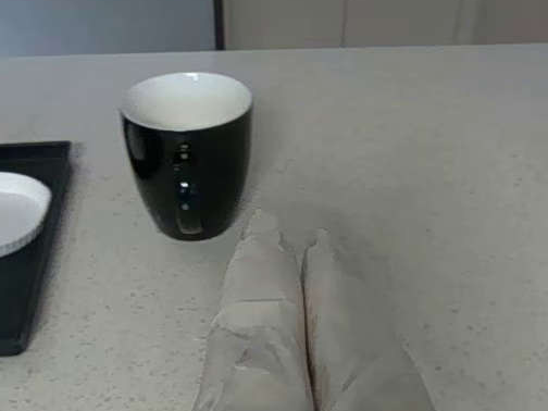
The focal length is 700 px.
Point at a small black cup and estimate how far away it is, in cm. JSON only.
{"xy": [184, 111], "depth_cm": 50.6}
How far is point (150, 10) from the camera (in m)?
1.620
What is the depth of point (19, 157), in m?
0.579
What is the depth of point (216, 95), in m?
0.497
